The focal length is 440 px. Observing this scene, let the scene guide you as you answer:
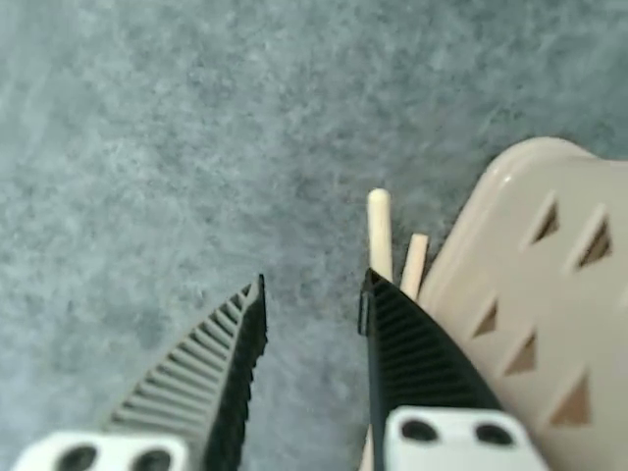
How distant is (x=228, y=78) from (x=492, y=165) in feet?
0.250

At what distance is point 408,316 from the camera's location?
10.7 centimetres

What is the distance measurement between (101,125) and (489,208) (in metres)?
0.108

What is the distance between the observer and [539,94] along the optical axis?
122mm

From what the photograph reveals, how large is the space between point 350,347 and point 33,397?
97 mm

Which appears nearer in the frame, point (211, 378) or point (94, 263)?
point (211, 378)

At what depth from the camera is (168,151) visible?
0.120m

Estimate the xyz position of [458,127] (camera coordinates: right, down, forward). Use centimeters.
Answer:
(4.0, -3.1, 12.3)

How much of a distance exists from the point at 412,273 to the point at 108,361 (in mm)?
94

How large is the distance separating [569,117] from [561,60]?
0.051ft

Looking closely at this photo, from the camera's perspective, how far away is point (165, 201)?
0.403 ft

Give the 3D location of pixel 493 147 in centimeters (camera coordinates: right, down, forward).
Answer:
(5.1, -2.5, 12.5)

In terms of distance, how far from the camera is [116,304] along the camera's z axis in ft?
0.422

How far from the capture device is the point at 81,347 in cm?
13.1

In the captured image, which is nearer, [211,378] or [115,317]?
[211,378]

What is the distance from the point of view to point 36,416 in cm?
13.5

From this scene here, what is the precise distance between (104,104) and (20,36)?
26 millimetres

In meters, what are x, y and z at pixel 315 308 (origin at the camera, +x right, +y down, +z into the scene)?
(0.001, 0.021, 0.133)

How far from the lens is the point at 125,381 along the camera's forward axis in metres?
0.135

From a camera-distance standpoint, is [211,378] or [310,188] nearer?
[211,378]

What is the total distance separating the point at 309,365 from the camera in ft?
0.449
